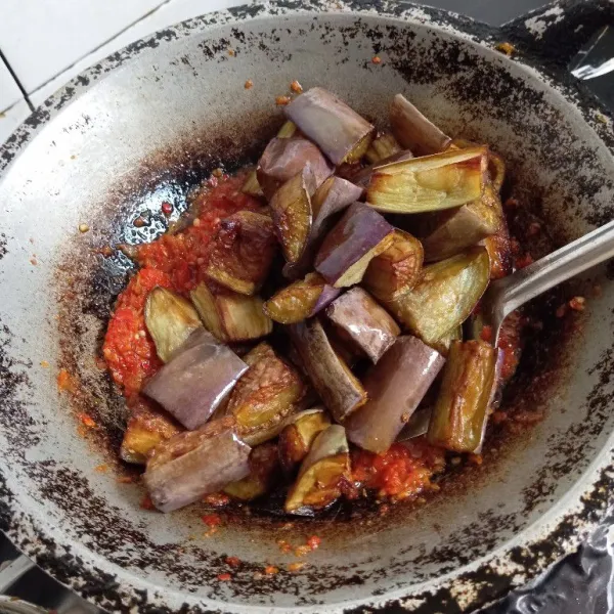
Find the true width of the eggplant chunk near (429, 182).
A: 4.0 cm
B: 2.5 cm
B
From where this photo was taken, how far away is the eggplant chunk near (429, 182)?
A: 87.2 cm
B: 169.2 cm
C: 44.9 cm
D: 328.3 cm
C
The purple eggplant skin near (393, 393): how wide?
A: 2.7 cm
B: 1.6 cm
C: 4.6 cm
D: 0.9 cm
A
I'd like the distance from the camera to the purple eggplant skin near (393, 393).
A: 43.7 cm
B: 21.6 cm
A
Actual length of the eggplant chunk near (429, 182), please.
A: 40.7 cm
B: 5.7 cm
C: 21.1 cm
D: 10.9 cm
B
